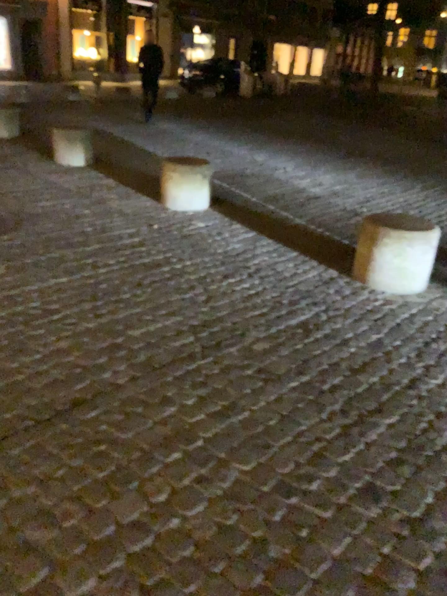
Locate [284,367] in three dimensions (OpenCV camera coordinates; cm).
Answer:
(30, 37, 240)

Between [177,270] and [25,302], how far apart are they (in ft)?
3.40

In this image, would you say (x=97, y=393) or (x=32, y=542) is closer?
(x=32, y=542)

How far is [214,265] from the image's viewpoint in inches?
142

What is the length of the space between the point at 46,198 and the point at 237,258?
7.33 feet

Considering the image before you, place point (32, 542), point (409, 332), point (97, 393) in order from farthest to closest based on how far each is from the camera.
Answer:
point (409, 332) → point (97, 393) → point (32, 542)

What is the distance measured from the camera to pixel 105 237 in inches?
155

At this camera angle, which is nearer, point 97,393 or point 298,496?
point 298,496

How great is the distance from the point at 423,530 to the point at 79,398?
1.36m

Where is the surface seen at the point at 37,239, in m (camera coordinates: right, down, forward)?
(-1.40, -0.39, 3.78)

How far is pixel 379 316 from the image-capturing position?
119 inches

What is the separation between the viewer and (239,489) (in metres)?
1.70

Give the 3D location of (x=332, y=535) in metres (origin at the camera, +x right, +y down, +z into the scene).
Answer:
(0.34, 0.75, 1.54)

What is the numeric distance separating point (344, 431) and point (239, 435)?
43 cm

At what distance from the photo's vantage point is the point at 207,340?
2602mm

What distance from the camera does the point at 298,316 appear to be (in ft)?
9.59

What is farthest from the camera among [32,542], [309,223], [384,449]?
[309,223]

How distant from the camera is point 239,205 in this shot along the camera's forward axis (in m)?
4.93

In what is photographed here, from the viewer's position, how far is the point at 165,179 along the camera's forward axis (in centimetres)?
483

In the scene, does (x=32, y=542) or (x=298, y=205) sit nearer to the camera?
(x=32, y=542)

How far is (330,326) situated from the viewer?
2850 mm

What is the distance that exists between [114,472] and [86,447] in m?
0.17

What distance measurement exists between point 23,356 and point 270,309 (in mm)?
1389
